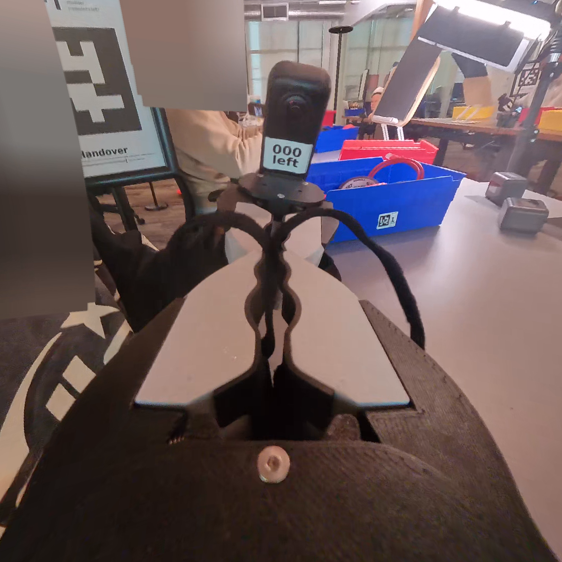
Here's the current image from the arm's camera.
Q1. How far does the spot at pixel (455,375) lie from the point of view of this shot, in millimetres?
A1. 281 millimetres.

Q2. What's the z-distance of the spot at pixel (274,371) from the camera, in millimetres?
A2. 289 millimetres.

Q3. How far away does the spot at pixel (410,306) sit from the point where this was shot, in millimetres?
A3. 216 millimetres.

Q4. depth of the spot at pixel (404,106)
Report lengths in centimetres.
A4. 107.9 centimetres.

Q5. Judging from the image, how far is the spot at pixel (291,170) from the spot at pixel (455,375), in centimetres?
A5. 25.2 centimetres.

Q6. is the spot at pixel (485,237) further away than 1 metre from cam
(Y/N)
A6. N.

